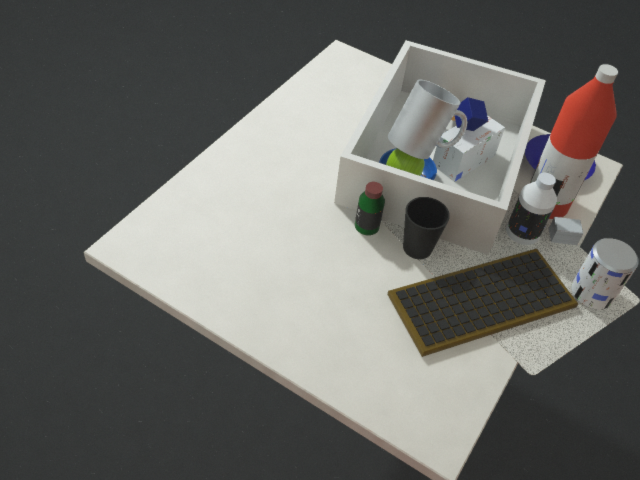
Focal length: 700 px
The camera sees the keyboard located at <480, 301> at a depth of 117 cm.
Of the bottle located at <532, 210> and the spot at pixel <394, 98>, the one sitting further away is the spot at pixel <394, 98>.
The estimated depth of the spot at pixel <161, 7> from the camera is 330 cm.
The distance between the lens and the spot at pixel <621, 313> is 120 cm.
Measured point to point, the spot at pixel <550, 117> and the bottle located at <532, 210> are 193 cm apart.
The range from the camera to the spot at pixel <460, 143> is 134 cm.
